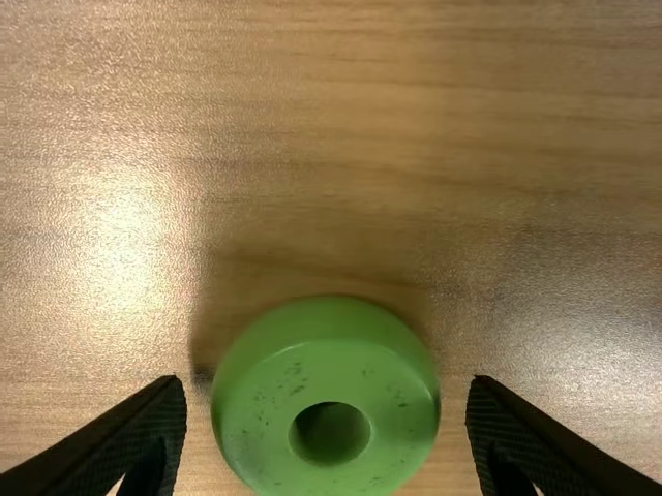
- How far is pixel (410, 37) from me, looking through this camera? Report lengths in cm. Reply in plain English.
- 8.0 cm from the camera.
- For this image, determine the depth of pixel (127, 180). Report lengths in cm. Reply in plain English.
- Roughly 8.6 cm from the viewpoint.
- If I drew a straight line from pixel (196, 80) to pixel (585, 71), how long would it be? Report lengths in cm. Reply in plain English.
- It comes to 8.2 cm.
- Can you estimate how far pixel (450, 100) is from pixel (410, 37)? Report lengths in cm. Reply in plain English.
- roughly 1.5 cm
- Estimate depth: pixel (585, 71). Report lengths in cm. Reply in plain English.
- Pixel (585, 71) sits about 8.4 cm away.
